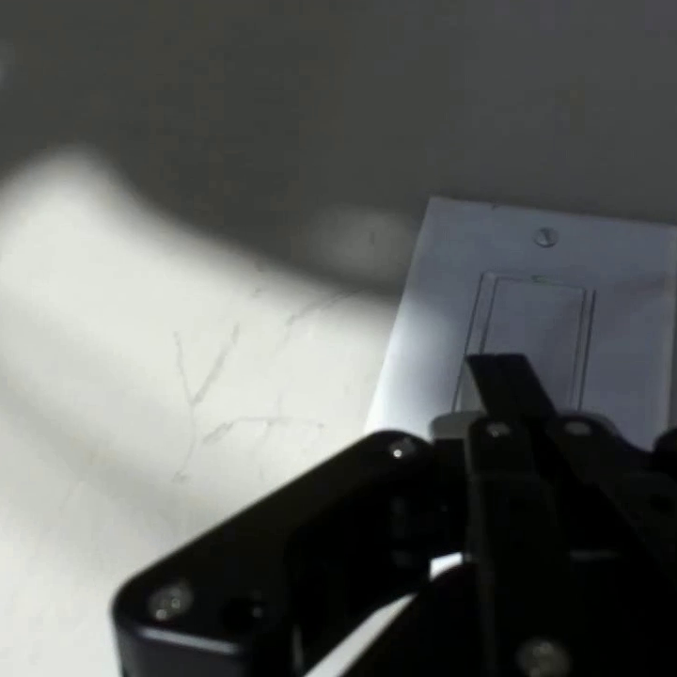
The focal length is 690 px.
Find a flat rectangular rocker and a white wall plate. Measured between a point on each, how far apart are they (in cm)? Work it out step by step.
Flat rectangular rocker: pixel (536, 316), depth ≈ 20.7 cm
White wall plate: pixel (632, 328), depth ≈ 20.2 cm
Offset in the image plane ≈ 2.7 cm
Depth offset = 20.7 - 20.2 = 0.5 cm
Distance = √(offset in the image plane² + depth offset²) = √(2.7² + 0.5²) = 2.7 cm
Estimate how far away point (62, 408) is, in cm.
21.5
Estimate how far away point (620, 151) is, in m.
0.24
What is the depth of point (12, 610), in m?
0.19
